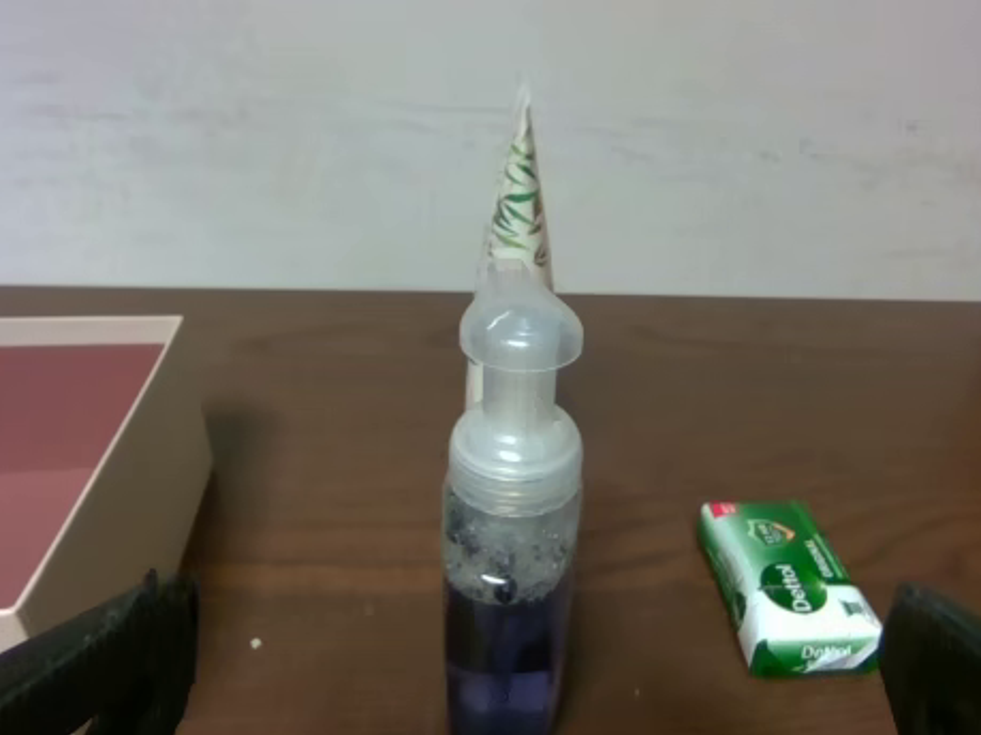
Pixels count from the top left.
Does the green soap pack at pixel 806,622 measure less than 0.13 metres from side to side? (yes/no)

yes

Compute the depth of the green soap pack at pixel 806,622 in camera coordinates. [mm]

281

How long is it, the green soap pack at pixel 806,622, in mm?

84

